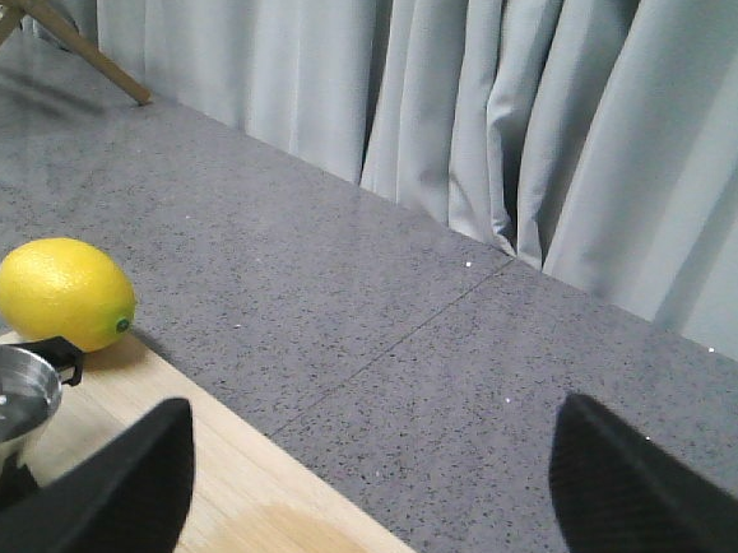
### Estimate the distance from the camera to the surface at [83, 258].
36.4 centimetres

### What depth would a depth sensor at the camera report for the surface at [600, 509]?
9.5 centimetres

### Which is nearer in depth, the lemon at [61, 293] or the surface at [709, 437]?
the lemon at [61, 293]

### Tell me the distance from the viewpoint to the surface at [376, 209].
65.9 centimetres

